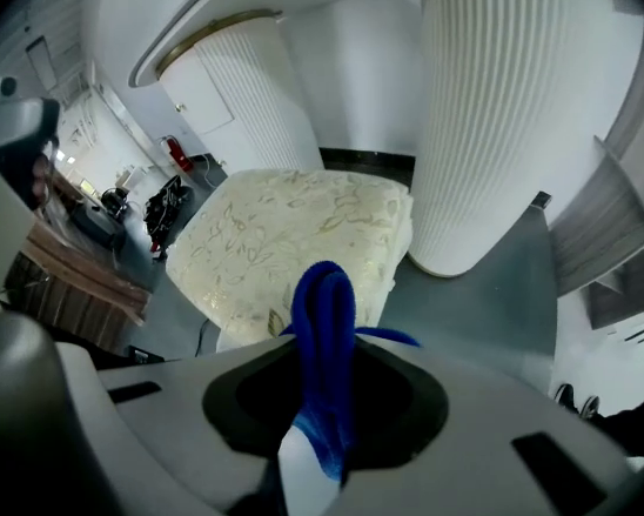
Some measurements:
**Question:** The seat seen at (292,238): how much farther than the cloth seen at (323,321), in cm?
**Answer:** 9.8 centimetres

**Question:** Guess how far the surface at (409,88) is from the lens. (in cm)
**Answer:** 43.9 centimetres

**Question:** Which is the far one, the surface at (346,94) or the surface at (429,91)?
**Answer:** the surface at (346,94)

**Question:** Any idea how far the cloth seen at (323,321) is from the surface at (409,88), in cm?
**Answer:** 79.6 centimetres

